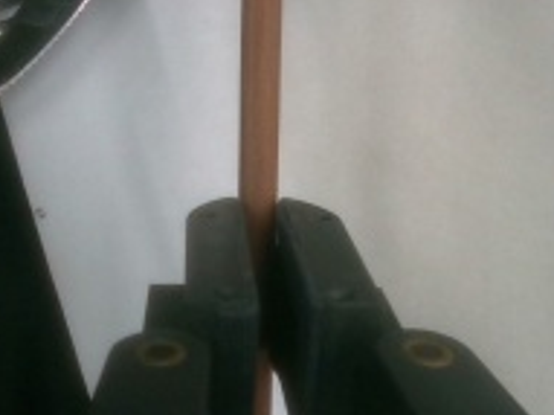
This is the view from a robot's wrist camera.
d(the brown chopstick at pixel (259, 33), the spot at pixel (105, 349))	10.8 cm
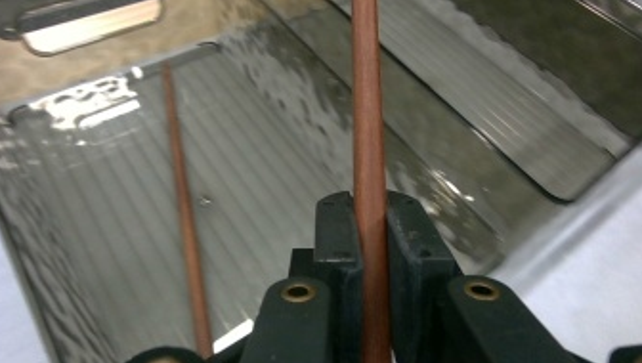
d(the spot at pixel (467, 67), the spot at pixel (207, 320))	27.2 cm
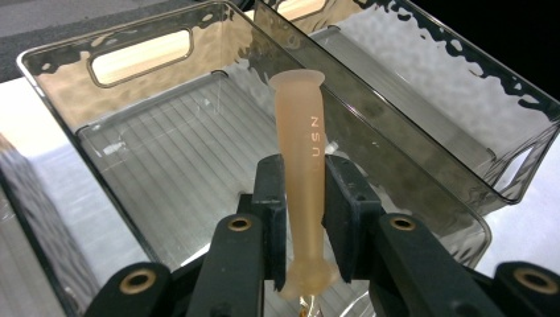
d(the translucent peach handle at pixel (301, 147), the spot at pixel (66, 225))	18.8 cm
